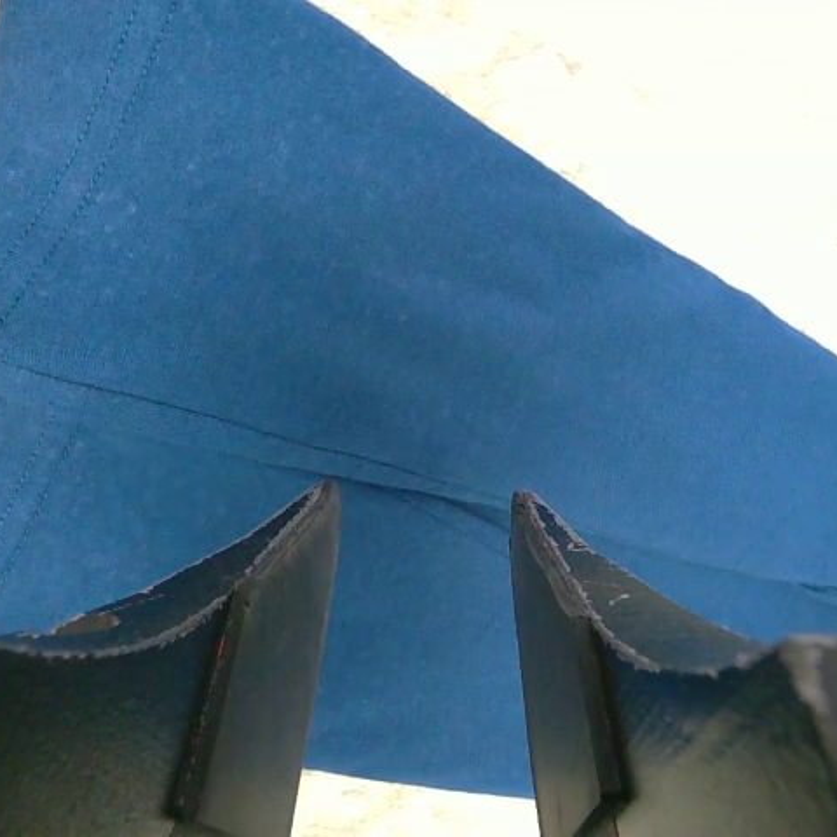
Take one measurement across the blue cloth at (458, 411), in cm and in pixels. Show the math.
Actual span ≈ 21.4 cm
Opposite edges: (324, 768), (550, 171)
Span in the image = √((550 - 324)² + (768 - 171)²) = 638 px
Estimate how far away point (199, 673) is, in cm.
6.9
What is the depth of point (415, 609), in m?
0.234
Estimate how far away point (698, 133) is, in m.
0.229
